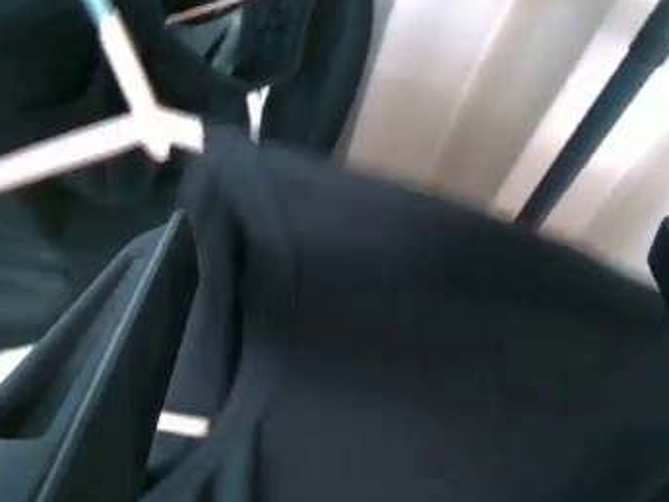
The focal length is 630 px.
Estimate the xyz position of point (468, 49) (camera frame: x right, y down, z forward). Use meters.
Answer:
(0.134, -0.200, 0.618)

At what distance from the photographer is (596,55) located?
1.873ft

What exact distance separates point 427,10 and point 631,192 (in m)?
0.280

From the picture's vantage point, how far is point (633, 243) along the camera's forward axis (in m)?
0.670

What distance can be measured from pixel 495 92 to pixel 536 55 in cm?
5.7

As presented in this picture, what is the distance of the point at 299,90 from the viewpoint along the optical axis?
2.402ft

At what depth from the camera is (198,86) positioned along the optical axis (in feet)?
1.944

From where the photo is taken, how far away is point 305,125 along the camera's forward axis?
2.494ft

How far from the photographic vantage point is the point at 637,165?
61.2 centimetres

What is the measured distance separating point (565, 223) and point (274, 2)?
0.395m

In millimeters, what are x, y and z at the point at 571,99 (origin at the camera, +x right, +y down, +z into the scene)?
(236, -151, 612)

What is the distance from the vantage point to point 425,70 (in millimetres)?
664

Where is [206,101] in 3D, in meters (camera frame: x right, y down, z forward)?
(-0.122, -0.144, 0.619)

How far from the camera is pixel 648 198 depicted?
625 millimetres

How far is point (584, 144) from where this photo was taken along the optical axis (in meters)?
0.405

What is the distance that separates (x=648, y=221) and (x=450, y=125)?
236 mm
